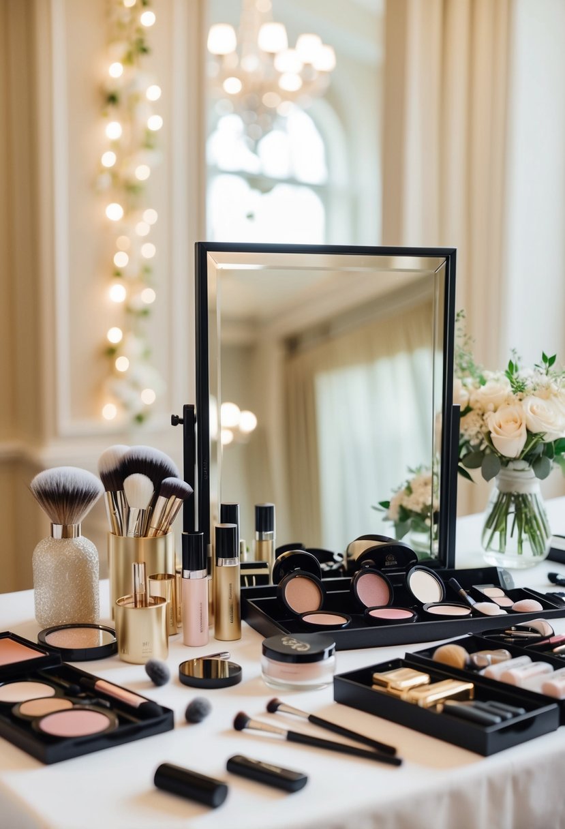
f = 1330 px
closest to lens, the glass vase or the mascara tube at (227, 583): the mascara tube
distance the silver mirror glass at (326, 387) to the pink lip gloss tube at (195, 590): 0.36 m
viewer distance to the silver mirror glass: 1.52 m
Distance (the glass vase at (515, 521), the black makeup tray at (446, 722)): 0.55 m
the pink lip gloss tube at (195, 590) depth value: 1.25 m
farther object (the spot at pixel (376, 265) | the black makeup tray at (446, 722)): the spot at pixel (376, 265)
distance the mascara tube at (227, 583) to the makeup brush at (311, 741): 0.25 m
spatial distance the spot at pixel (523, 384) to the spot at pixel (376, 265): 0.23 m
